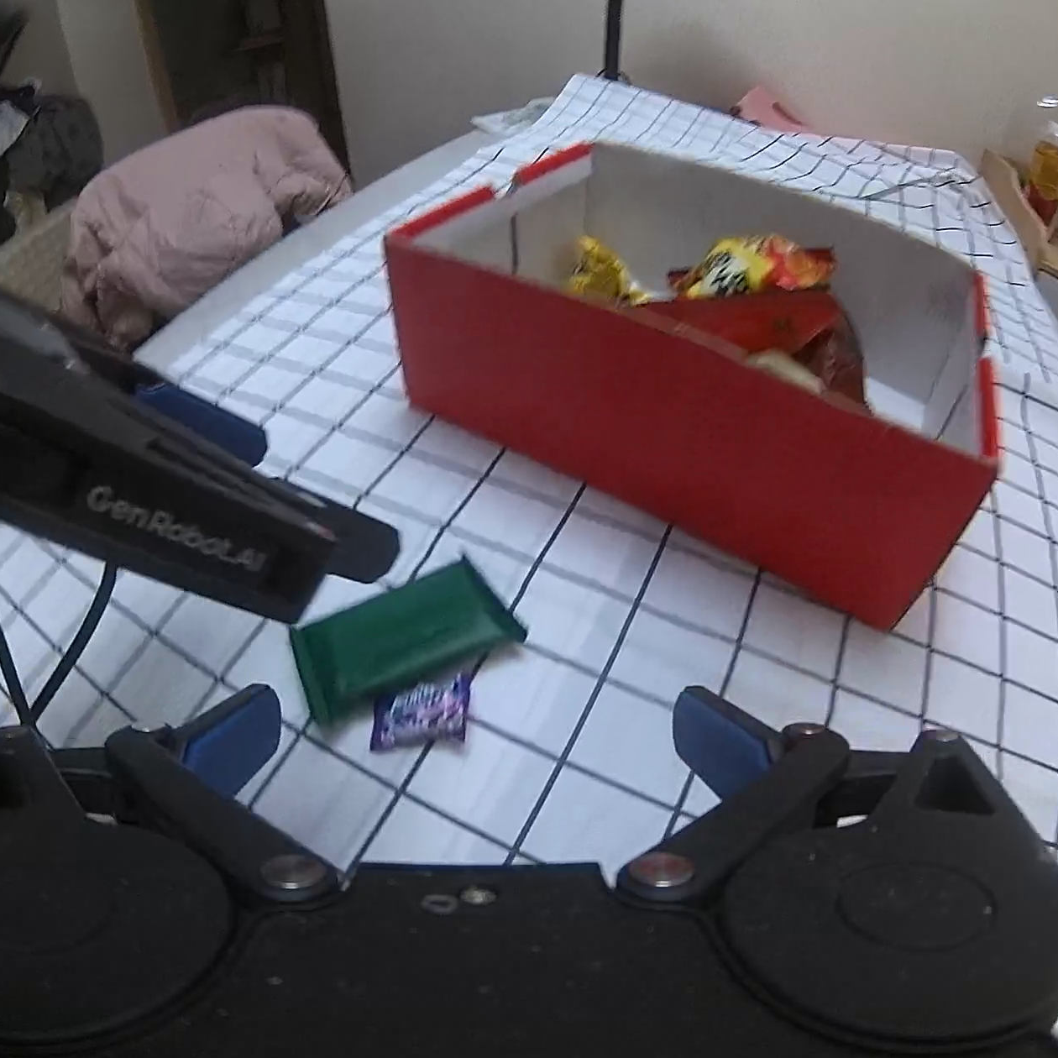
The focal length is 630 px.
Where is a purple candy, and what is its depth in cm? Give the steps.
Pixel: (425, 714)
Endpoints: (417, 685), (424, 742)
Size in the image = sqrt((424 - 417)^2 + (742 - 685)^2) = 57 px
Real size: about 2.2 cm
Distance = focal length * real size / size in the image = 630 * 2.2 / 57 = 24.3 cm
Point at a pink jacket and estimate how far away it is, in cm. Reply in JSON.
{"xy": [191, 206], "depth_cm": 85.6}
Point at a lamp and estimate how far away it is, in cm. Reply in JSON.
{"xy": [611, 58], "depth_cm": 72.2}
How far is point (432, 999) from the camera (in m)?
0.041
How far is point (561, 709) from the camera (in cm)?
23.8
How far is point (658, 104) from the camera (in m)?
0.724
